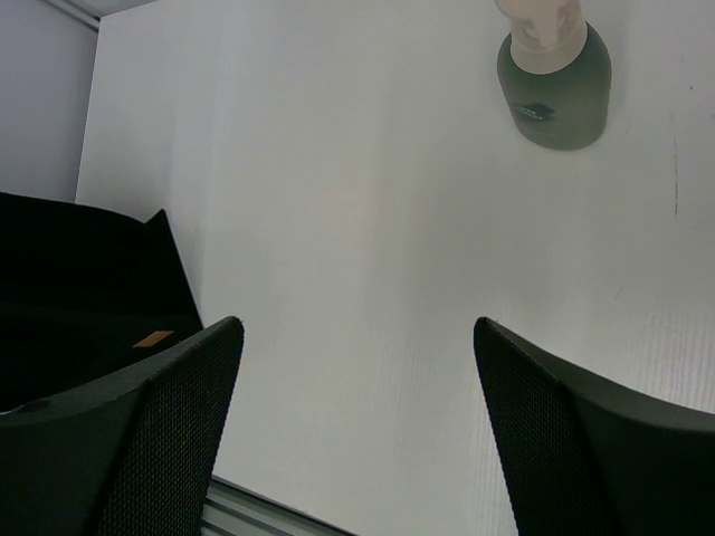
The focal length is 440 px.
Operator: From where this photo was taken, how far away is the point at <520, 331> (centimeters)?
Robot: around 42.0 cm
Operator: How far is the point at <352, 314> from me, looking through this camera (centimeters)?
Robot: around 50.3 cm
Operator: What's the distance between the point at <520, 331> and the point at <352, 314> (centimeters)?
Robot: around 18.4 cm
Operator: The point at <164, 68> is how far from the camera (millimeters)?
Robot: around 691 mm
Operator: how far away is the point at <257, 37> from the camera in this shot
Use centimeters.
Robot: around 60.5 cm
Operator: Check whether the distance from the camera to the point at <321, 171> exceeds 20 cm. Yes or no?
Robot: yes
